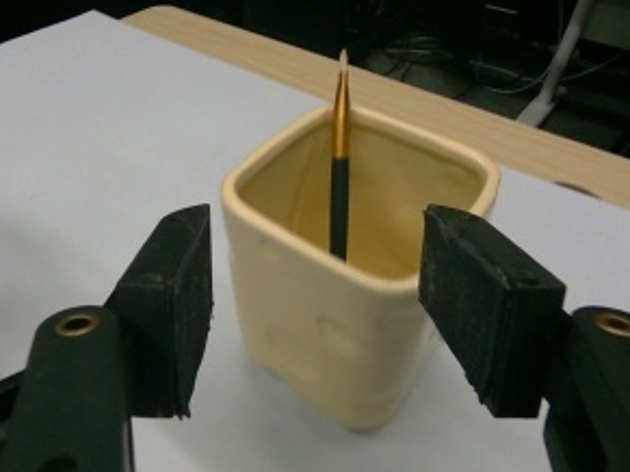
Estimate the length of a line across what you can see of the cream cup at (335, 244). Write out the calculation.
Physical size ≈ 11.9 cm
Edge pixels: (278, 375), (390, 119)
Size in pixels = √((390 - 278)² + (375 - 119)²) = 279 px
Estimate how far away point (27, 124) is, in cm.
39.4
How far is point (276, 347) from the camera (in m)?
0.193
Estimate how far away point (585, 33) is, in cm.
135.4
